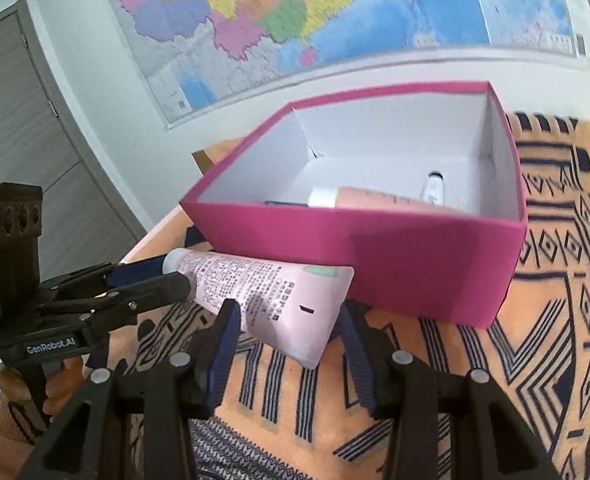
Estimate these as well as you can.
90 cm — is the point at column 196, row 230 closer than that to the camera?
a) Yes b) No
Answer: a)
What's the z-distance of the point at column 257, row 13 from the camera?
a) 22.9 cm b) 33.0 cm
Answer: b)
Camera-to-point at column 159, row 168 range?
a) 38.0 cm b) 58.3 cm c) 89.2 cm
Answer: c)
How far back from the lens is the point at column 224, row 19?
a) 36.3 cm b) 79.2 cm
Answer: a)
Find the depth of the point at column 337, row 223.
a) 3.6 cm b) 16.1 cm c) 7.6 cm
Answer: b)
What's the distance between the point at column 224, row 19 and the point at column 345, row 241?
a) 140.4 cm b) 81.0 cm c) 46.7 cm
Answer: c)
